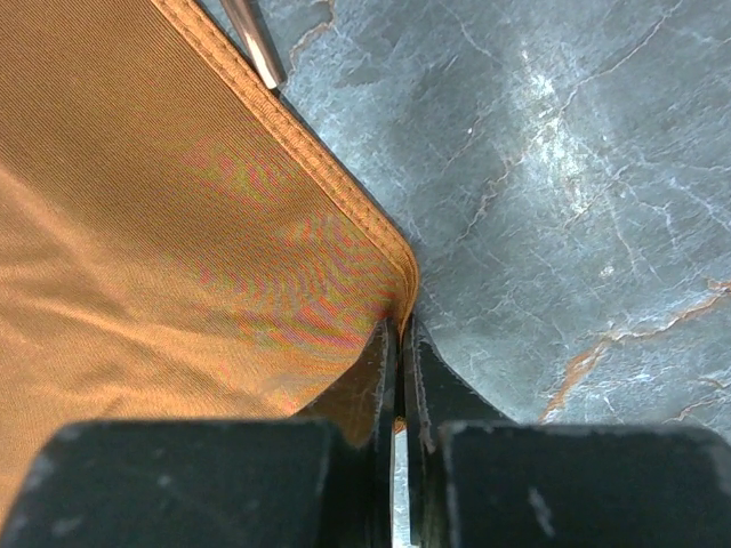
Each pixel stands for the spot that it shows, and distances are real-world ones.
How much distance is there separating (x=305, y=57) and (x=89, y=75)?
0.188ft

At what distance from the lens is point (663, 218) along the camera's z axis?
0.407ft

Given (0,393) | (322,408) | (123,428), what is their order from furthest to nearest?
1. (0,393)
2. (322,408)
3. (123,428)

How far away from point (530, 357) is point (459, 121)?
7.5 cm

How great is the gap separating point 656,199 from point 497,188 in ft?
0.135

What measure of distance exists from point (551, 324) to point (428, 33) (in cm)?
8.7

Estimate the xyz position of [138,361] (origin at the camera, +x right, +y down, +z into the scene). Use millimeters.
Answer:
(-76, 30, 173)

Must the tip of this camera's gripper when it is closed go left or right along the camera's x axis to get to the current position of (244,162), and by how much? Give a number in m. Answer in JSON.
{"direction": "left", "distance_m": 0.044}

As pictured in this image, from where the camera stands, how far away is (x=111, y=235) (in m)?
0.153

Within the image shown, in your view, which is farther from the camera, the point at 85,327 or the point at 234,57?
the point at 85,327

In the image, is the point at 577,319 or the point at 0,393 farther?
the point at 0,393

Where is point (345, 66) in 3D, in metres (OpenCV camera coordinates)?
(-0.005, -0.050, 0.121)

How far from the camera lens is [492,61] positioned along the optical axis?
0.114m

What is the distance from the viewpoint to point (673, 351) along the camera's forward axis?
0.141 m

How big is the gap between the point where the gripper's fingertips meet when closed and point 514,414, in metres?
0.049

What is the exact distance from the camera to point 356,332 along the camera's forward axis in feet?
0.507

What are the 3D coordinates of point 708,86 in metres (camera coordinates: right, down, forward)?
(0.081, -0.044, 0.109)

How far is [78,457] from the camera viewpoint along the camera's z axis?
0.035 meters

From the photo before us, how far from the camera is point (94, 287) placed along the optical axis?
16.2cm

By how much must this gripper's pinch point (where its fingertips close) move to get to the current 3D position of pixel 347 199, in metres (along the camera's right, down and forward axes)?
(-0.016, -0.038, -0.013)

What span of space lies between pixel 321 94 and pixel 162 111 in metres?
0.043

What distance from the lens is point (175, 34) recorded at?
124mm

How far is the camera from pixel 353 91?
0.403ft

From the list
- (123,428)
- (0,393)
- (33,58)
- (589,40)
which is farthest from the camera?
(0,393)

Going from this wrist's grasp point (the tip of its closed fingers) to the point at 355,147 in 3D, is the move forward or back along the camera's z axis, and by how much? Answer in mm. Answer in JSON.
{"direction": "back", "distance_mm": 20}

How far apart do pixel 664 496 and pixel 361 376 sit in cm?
7.3
